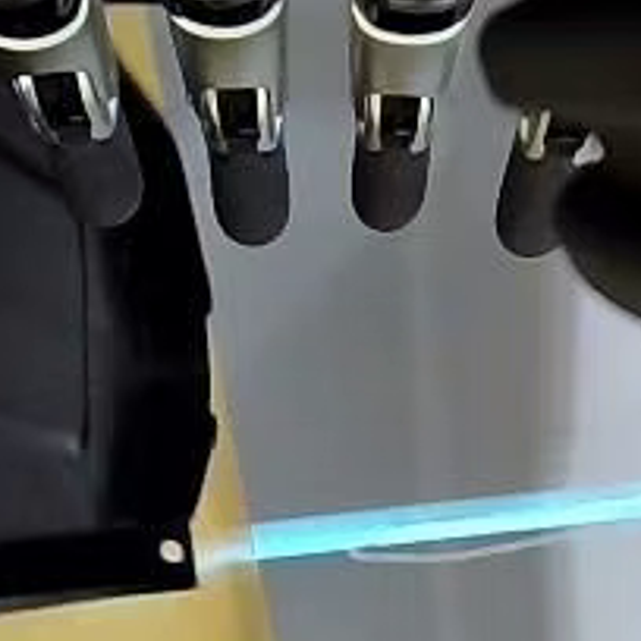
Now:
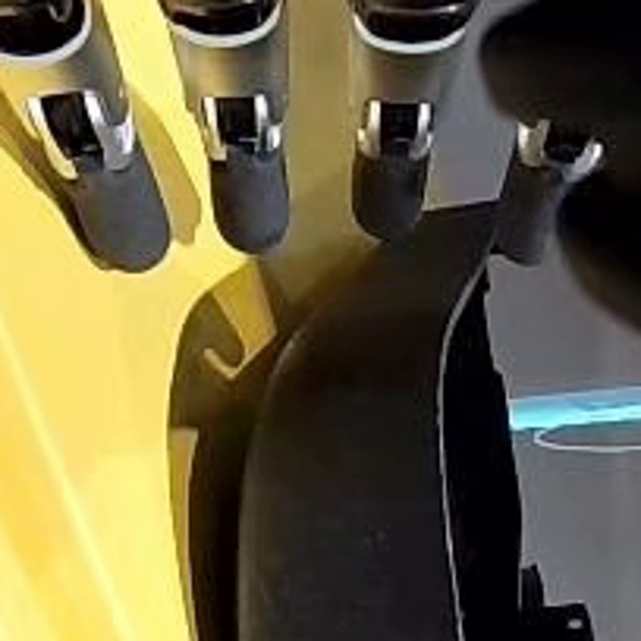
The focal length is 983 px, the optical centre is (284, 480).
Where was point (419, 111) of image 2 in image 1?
on the gripper
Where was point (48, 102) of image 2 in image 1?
moved
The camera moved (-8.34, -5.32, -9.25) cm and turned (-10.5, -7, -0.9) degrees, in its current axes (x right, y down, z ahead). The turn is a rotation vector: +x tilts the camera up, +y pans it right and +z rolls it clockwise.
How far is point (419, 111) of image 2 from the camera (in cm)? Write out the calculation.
In image 1: it moves with the camera, so can't triangulate
Depth by eye ≈ 16.0 cm
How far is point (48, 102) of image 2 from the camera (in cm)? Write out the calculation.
In image 1: it moved, so can't triangulate
Depth by eye ≈ 12.6 cm
